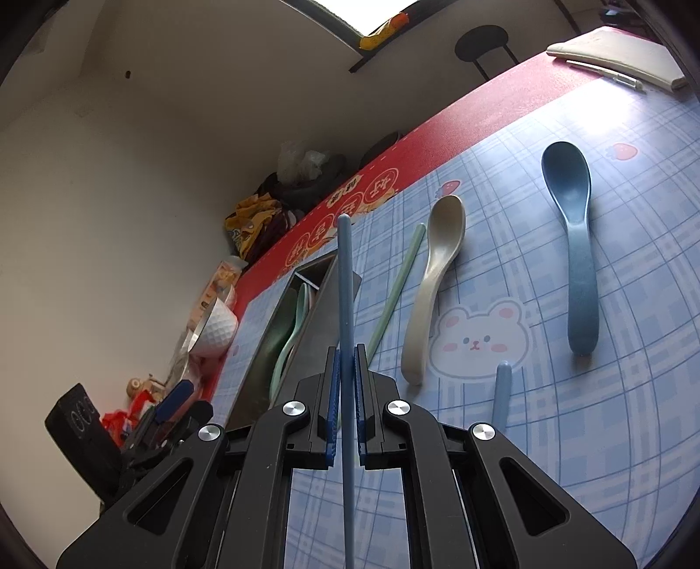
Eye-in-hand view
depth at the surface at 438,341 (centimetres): 16.4
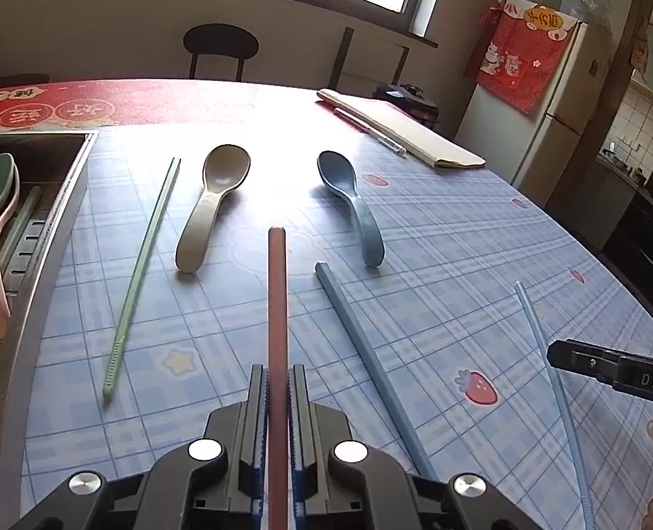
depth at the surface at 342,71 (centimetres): 148.3
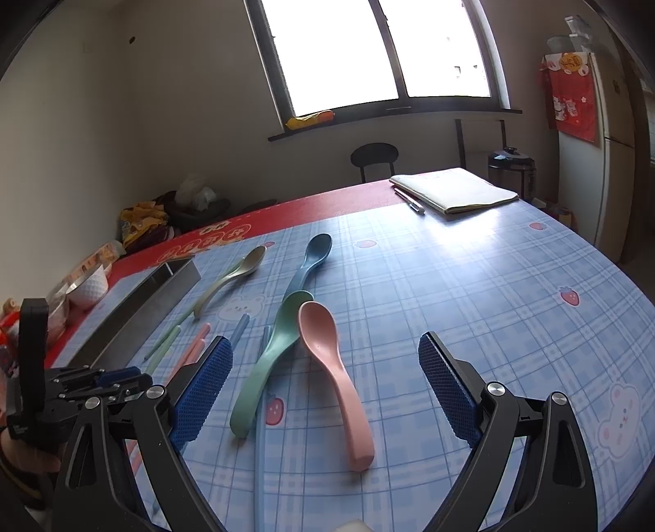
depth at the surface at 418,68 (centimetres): 105.7
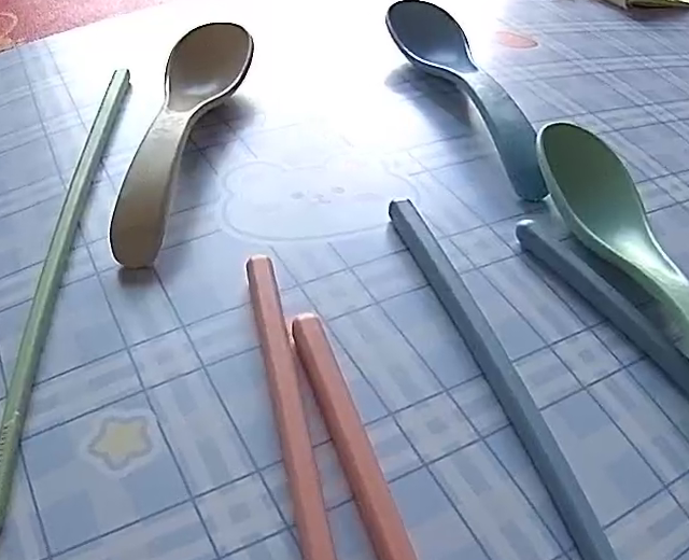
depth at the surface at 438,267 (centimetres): 18.7
